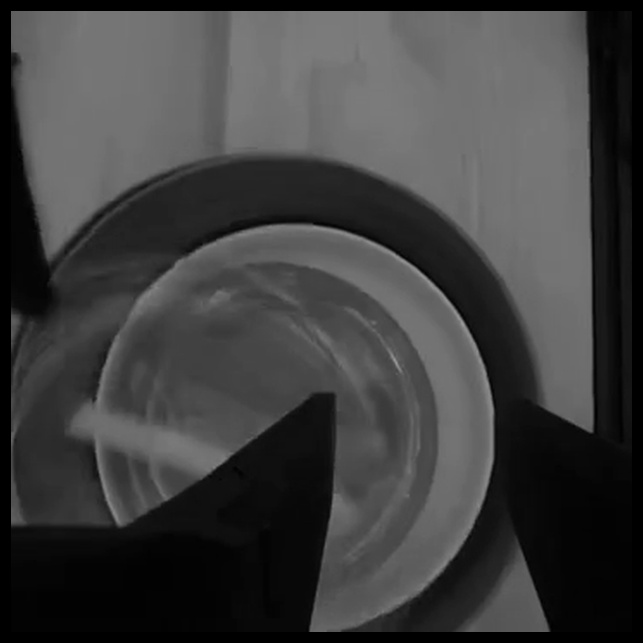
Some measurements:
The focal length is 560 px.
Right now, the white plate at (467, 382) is 0.15 m from the gripper tips.
